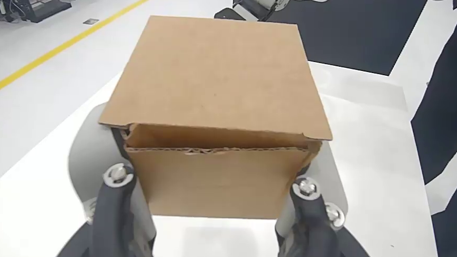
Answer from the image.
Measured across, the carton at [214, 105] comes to 8 cm.
